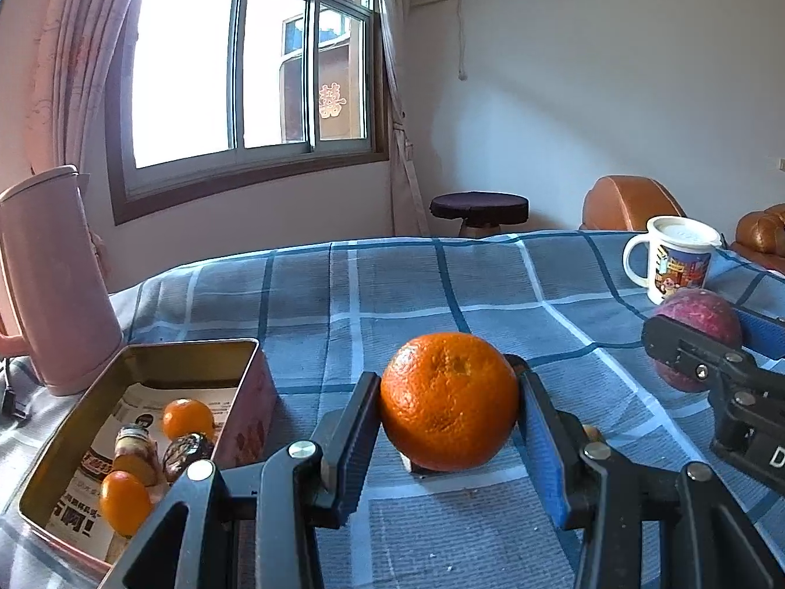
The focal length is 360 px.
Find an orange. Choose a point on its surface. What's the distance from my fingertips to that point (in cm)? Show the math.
Where the fingertips would meet: pixel (445, 382), depth ≈ 13.1 cm
Orange: pixel (450, 396), depth ≈ 9.9 cm
Forward = object depth - fingertip depth = 9.9 - 13.1 = -3.2 cm
Right of the fingertips ≈ 0.2 cm
Down from the fingertips ≈ -0.4 cm
Straight-line distance = √(forward² + right² + down²) = √((-3.2)² + 0.2² + (-0.4)²) = 3.2 cm
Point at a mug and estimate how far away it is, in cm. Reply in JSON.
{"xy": [680, 243], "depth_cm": 33.8}
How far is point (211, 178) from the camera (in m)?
1.081
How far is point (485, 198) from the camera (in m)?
2.275
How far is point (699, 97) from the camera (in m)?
1.807
